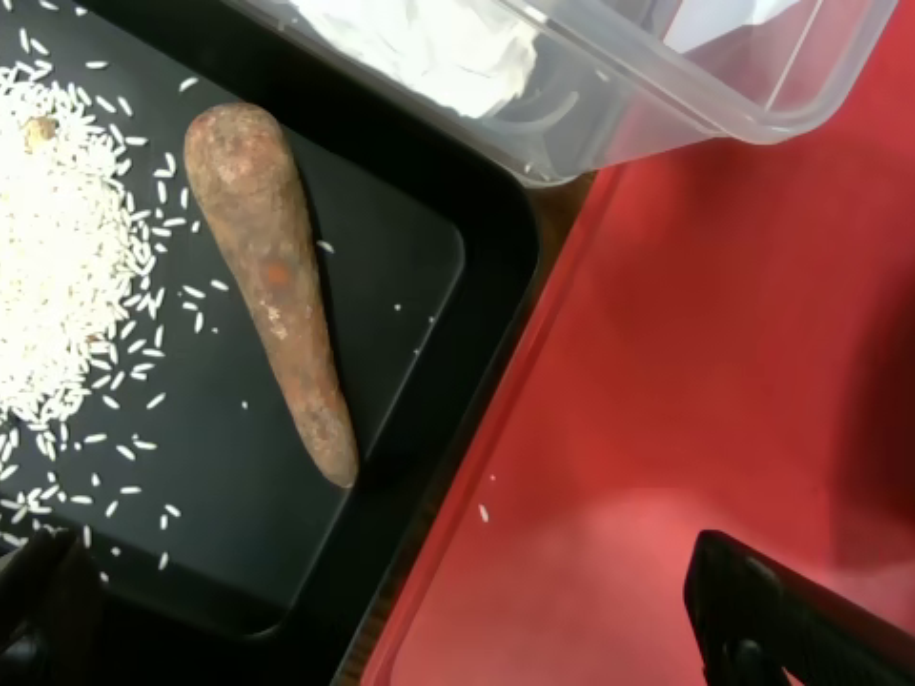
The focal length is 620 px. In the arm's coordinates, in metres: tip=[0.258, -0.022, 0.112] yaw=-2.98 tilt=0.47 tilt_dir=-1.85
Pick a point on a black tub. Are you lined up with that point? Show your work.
Black tub: at (283, 545)
Where the gripper would land: (315, 438)
Gap right in the image ~ -0.009 m
Gap up in the image ~ -0.041 m
Image right, in the arm's axes = (cos(yaw), sin(yaw)) = (cos(-2.98), sin(-2.98)) = (-0.987, -0.161)
Image up, in the arm's axes = (-sin(yaw), cos(yaw)) = (0.161, -0.987)
Move = gap right * image right + gap up * image up = -0.009 * (-0.987, -0.161) + (-0.041) * (0.161, -0.987) = (0.002, 0.042) m
Target = tip + move = (0.258, -0.022) + (0.002, 0.042) = (0.260, 0.020) m
Length of the move = sqrt(0.002**2 + 0.042**2) = 0.042 m
Lined up (within 0.02 m)? 0.042 >= 0.02, so no
